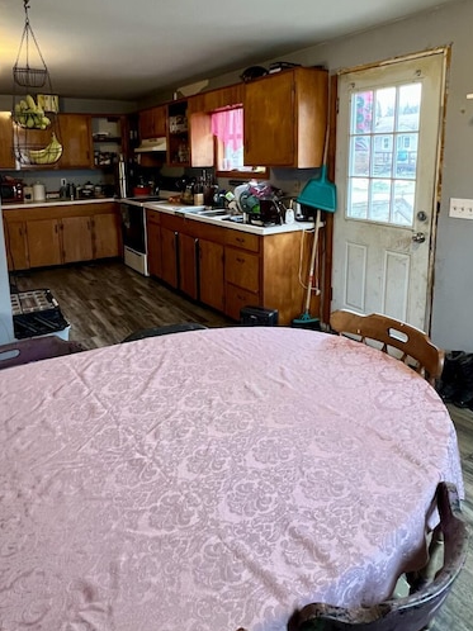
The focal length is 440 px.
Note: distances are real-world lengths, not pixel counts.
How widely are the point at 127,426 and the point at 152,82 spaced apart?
4.65 m

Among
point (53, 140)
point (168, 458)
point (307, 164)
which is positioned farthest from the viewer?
point (307, 164)

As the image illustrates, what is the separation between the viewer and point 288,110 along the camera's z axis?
311 cm

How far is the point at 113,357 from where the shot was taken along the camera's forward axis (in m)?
1.56

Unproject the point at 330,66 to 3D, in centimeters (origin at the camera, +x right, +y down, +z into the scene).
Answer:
(71, -189, 310)

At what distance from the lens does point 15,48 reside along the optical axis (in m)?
3.00

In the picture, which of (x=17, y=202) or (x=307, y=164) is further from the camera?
(x=17, y=202)

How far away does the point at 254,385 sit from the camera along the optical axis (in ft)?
4.61

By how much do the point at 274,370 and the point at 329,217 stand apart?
7.49 ft

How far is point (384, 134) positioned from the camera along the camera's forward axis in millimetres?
2884

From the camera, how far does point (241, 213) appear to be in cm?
397

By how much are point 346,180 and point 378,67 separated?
2.65 feet

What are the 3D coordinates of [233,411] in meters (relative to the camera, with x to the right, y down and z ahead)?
(-0.01, 0.24, 1.27)

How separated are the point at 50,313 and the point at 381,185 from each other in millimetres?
2373

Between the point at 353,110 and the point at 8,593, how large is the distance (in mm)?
3218

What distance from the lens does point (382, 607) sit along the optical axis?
777 millimetres

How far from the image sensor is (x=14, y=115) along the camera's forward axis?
7.38 ft

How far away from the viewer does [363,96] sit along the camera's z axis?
2.96 m

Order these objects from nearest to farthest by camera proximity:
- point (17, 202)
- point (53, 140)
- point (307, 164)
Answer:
point (53, 140), point (307, 164), point (17, 202)

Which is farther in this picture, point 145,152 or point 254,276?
point 145,152

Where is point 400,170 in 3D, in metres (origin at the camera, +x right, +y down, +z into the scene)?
(1.08, -0.98, 2.87)

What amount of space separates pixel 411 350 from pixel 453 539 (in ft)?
2.65

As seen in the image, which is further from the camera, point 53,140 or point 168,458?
point 53,140
